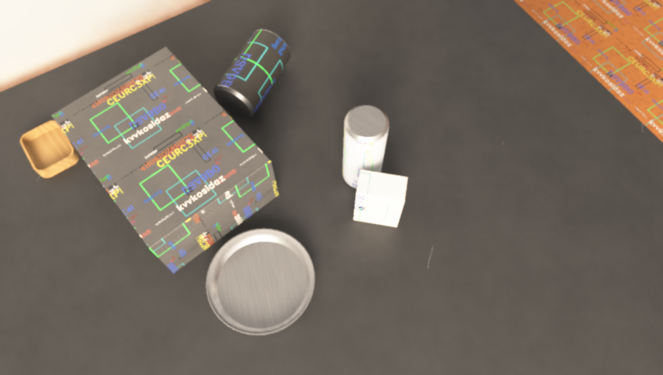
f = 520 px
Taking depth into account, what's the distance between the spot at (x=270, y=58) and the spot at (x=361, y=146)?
Around 22.9 cm
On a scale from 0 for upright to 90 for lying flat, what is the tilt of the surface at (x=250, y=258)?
Around 90 deg
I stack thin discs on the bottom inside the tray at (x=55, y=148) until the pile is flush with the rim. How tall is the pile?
Around 1.6 cm
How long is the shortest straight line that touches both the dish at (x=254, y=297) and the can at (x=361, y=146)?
Around 11.1 cm
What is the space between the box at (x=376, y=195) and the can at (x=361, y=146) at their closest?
Around 1.2 cm
